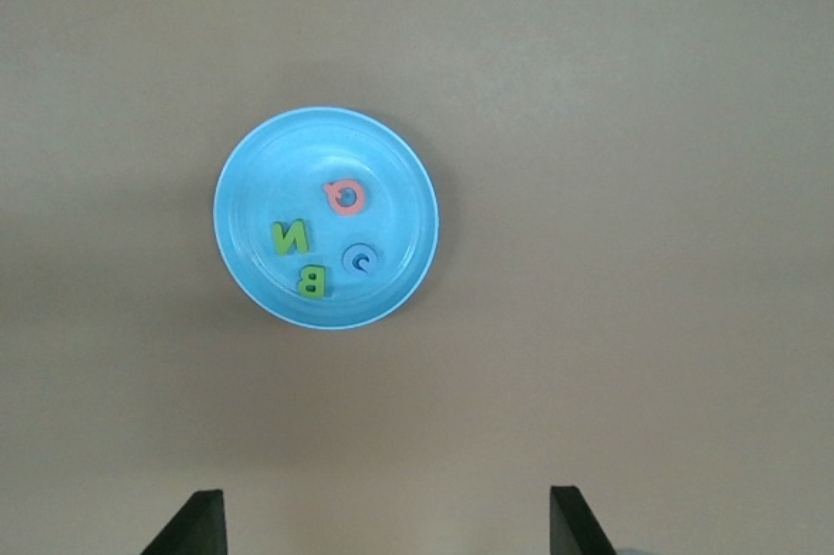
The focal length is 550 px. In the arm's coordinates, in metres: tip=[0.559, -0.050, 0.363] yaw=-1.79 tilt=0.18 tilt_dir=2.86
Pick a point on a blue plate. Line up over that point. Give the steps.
Blue plate: at (327, 216)
Where the gripper would land: (412, 249)
Error right in the image ≈ -0.077 m
Error up in the image ≈ 0.030 m
Image right, in the arm's axes = (cos(yaw), sin(yaw)) = (cos(-1.79), sin(-1.79)) = (-0.217, -0.976)
Image up, in the arm's axes = (-sin(yaw), cos(yaw)) = (0.976, -0.217)
Move = error right · image right + error up · image up = -0.077 · (-0.217, -0.976) + 0.030 · (0.976, -0.217) = (0.046, 0.069) m
Goal = tip + move = (0.559, -0.050) + (0.046, 0.069) = (0.605, 0.019) m
Distance to move = √(0.046² + 0.069²) = 0.083 m
Lined up to begin with (within 0.02 m)? 0.083 ≥ 0.02, so no
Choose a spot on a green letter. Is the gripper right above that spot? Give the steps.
Green letter: at (296, 237)
Where the gripper would land: (412, 249)
Error right in the image ≈ -0.106 m
Error up in the image ≈ 0.012 m
Image right, in the arm's axes = (cos(yaw), sin(yaw)) = (cos(-1.79), sin(-1.79)) = (-0.217, -0.976)
Image up, in the arm's axes = (-sin(yaw), cos(yaw)) = (0.976, -0.217)
Move = error right · image right + error up · image up = -0.106 · (-0.217, -0.976) + 0.012 · (0.976, -0.217) = (0.035, 0.101) m
Goal = tip + move = (0.559, -0.050) + (0.035, 0.101) = (0.594, 0.051) m
Distance to move = √(0.035² + 0.101²) = 0.107 m
Lined up (within 0.02 m)? 0.107 ≥ 0.02, so no
